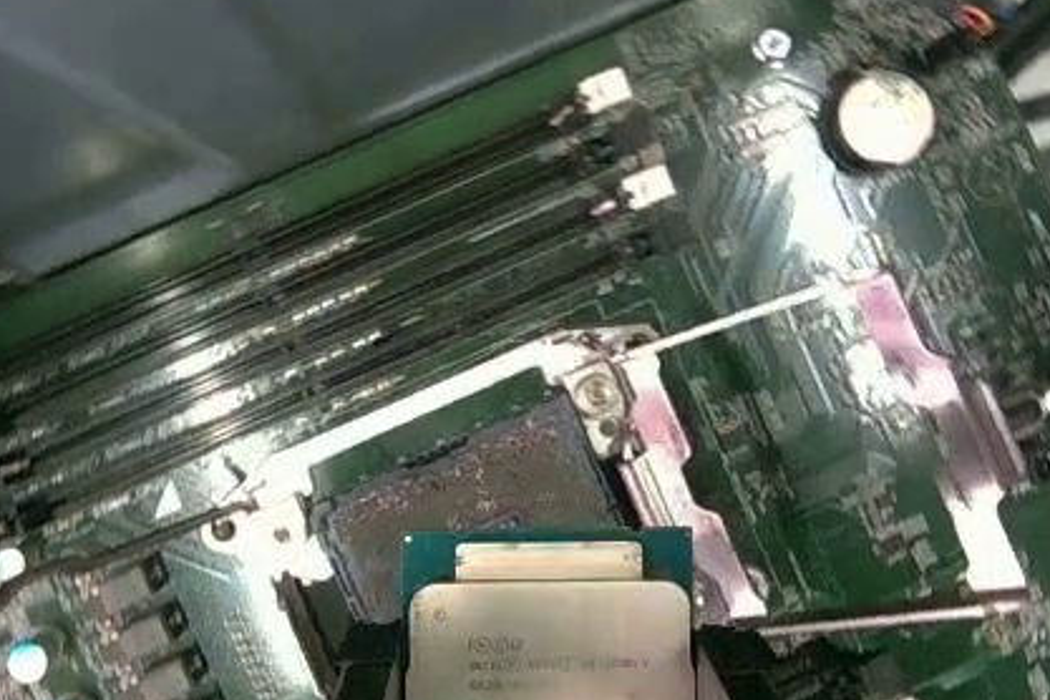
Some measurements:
Want the green motherboard located at [822, 396] closer to the image centre? Push it from which side, right or left?
=> right
Rotate this image 180 degrees: would the round coin battery located at [885, 117] then appear higher than the thin metal retention lever?
=> no
If a caption for this image read 'the thin metal retention lever is on the right, the round coin battery located at [885, 117] is on the left', would the caption contain an error?
=> yes
If the thin metal retention lever were shoved straight toward the round coin battery located at [885, 117], which way would it slide in the camera's view, right or left?
=> right
